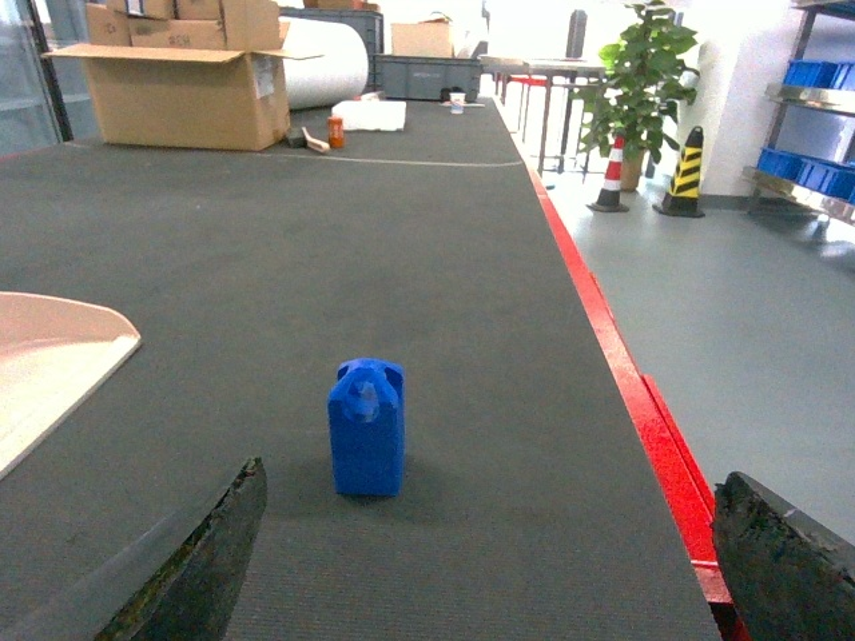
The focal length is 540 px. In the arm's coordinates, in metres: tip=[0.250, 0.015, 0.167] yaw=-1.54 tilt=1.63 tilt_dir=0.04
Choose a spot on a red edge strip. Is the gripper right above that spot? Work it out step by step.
Red edge strip: at (643, 401)
Going straight down, the gripper lands: below the image
Gap right in the image ≈ 0.178 m
Gap up in the image ≈ 0.324 m
Image right, in the arm's axes = (cos(yaw), sin(yaw)) = (cos(-1.54), sin(-1.54)) = (0.031, -1.000)
Image up, in the arm's axes = (-sin(yaw), cos(yaw)) = (1.000, 0.031)
Move = gap right × image right + gap up × image up = 0.178 × (0.031, -1.000) + 0.324 × (1.000, 0.031) = (0.330, -0.168) m
Target = tip + move = (0.250, 0.015) + (0.330, -0.168) = (0.580, -0.153) m
Length of the move = √(0.330² + (-0.168)²) = 0.370 m
Lined up (within 0.02 m)? 0.370 ≥ 0.02, so no
